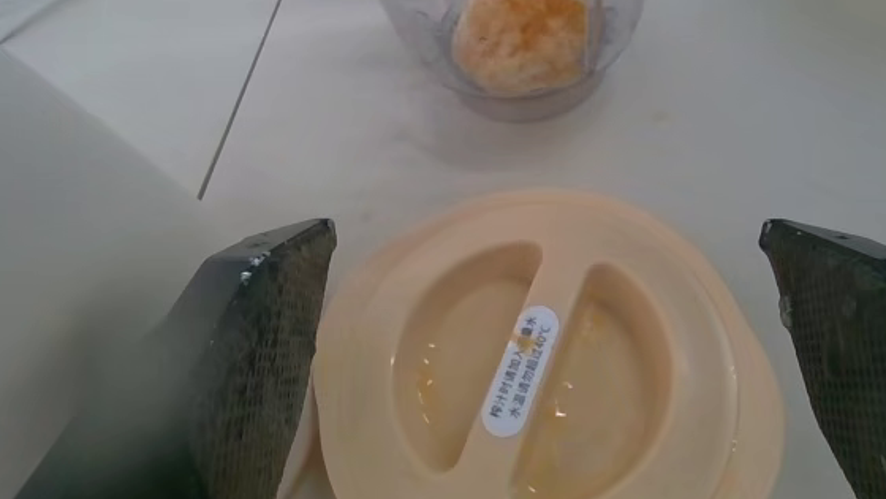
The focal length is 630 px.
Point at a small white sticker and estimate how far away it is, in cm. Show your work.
Pixel: (522, 373)
Opposite edges: (497, 434), (545, 305)
Size in the image = sqrt((545 - 497)^2 + (434 - 305)^2) = 138 px
True size: about 3.8 cm
Depth = focal length * true size / size in the image = 630 * 3.8 / 138 = 17.3 cm
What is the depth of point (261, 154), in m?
0.273
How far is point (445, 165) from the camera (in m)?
0.254
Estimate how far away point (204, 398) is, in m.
0.058
